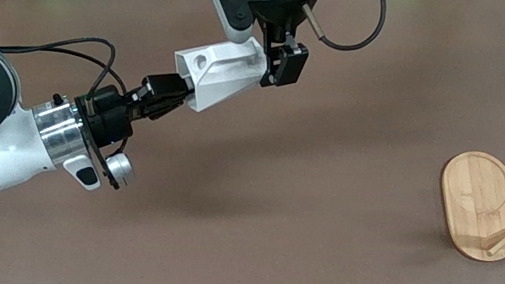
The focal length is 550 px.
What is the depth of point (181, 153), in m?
1.147
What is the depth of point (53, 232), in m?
1.096
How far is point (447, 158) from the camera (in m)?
1.129
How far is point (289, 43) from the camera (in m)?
0.638
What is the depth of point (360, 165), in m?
1.130
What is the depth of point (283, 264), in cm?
106.2
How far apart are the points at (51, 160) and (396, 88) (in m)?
0.778
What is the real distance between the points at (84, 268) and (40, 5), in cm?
62.5
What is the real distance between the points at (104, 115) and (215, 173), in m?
0.455
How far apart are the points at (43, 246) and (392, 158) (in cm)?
72.4
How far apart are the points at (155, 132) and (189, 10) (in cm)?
30.3
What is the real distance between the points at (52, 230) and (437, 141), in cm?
80.3
